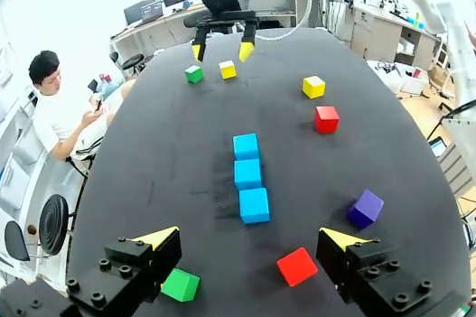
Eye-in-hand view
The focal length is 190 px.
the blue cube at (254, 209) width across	3 centimeters
